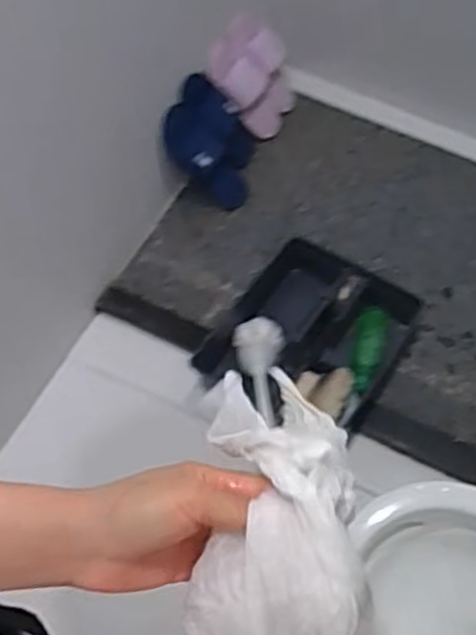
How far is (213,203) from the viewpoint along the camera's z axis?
172.5cm

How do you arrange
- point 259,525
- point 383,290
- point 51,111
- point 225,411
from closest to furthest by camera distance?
point 259,525, point 225,411, point 51,111, point 383,290

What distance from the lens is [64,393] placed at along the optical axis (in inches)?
61.25

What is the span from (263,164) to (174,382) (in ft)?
1.825

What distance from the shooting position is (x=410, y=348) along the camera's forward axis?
1476 mm

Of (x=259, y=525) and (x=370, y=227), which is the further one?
(x=370, y=227)

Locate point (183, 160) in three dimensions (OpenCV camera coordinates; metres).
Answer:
(-0.110, -0.343, 1.678)

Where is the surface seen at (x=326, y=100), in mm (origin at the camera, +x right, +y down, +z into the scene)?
(224, -527, 1808)

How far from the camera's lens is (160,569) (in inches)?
17.45

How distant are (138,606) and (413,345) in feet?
2.368

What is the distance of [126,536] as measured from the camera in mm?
413

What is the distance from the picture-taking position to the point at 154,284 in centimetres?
159.9

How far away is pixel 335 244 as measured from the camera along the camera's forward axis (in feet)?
5.312

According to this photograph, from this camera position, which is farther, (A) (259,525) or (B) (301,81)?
(B) (301,81)

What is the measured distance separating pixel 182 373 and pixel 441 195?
718 mm

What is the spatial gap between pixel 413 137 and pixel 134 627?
1242 millimetres

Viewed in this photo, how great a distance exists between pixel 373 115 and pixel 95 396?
933mm

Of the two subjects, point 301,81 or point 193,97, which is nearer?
point 193,97

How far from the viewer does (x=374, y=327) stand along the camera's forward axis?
56.67 inches

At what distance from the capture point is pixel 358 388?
134.2 cm

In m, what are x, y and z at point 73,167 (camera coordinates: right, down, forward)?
(-0.244, -0.228, 1.196)

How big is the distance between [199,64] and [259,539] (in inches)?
53.01

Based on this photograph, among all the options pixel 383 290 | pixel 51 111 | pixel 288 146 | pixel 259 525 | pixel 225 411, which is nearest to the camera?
pixel 259 525
